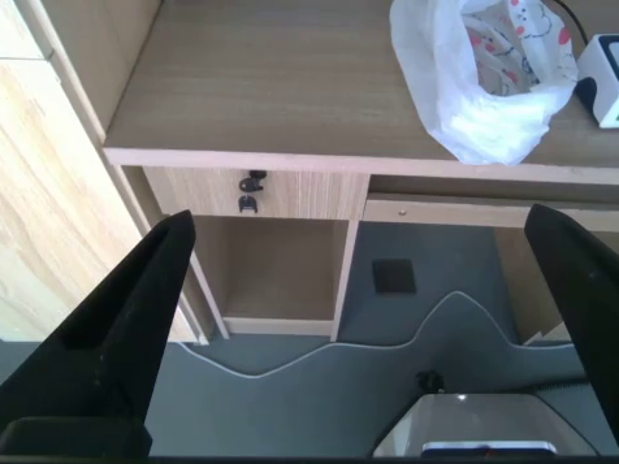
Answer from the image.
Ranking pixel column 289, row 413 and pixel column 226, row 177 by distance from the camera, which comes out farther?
pixel column 289, row 413

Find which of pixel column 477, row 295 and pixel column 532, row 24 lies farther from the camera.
pixel column 477, row 295

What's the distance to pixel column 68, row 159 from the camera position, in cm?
48.0 cm

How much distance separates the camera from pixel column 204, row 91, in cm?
52.7 cm

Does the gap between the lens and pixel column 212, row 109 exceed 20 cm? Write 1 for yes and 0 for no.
1

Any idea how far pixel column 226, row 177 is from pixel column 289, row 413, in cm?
62.4 cm

